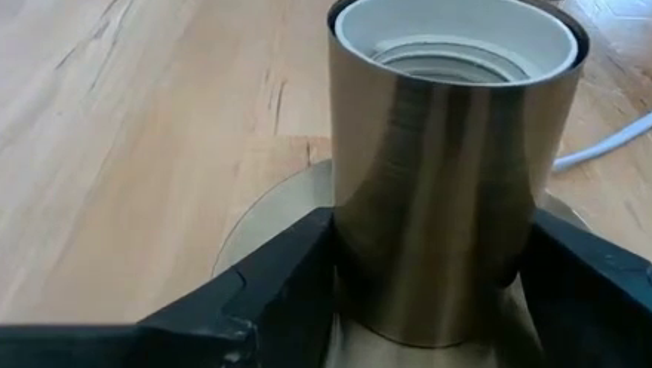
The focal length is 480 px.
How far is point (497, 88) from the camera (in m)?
0.07
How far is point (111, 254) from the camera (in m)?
0.14
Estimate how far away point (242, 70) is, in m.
0.21
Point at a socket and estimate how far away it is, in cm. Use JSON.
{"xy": [448, 156], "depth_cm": 7.4}
